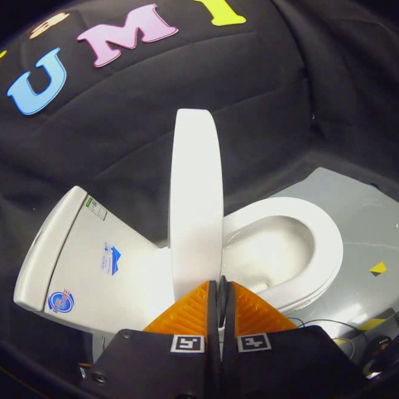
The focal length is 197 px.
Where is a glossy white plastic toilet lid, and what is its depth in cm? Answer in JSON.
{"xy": [195, 201], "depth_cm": 12.7}
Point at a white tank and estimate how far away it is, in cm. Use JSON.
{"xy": [82, 263], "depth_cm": 27.3}
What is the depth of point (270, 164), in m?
1.006
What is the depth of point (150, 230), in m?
1.054
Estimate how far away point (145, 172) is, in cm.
81.4
